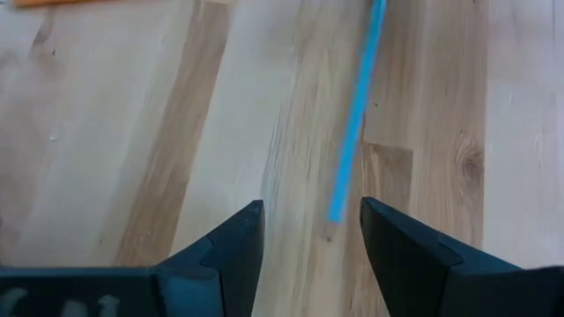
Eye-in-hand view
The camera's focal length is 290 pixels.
- Tell me which of the spot at pixel column 436, row 288 and the spot at pixel column 135, row 60 is more distant from the lens.
A) the spot at pixel column 436, row 288 B) the spot at pixel column 135, row 60
- B) the spot at pixel column 135, row 60
- The spot at pixel column 277, row 85 — depth?
A) 19 centimetres B) 10 centimetres
- A) 19 centimetres
- Which is the closer of the two, the spot at pixel column 517, row 70 or the spot at pixel column 535, row 253?
A) the spot at pixel column 517, row 70 B) the spot at pixel column 535, row 253
- B) the spot at pixel column 535, row 253
- At what distance from the camera does the spot at pixel column 129, row 264 appear?
A) 16 centimetres B) 8 centimetres C) 33 centimetres D) 4 centimetres
- A) 16 centimetres
